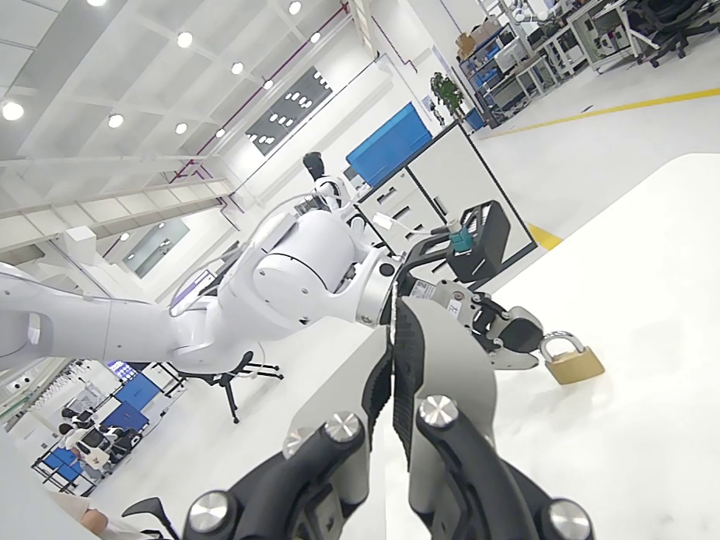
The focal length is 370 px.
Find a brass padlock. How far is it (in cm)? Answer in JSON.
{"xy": [571, 366], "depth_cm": 35.5}
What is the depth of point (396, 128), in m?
1.993
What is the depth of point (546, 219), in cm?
241.1
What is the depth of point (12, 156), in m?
3.668
